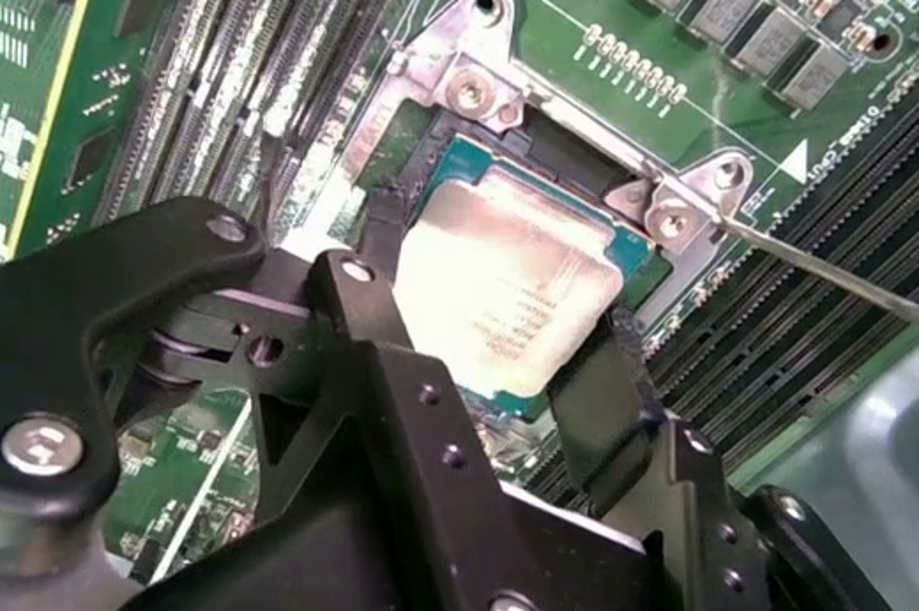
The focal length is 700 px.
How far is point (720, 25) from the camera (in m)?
0.117
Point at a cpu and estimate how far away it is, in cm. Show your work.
Position in the image: (525, 274)
Opposite edges: (412, 228), (588, 329)
Apparent span = √((588 - 412)² + (329 - 228)²) = 203 px
True span ≈ 4.0 cm
Depth = focal length · true span / apparent span = 700 · 4.0 / 203 = 13.8 cm
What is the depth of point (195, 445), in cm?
18.7
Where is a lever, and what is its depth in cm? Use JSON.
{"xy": [870, 294], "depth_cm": 9.9}
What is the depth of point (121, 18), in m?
0.107
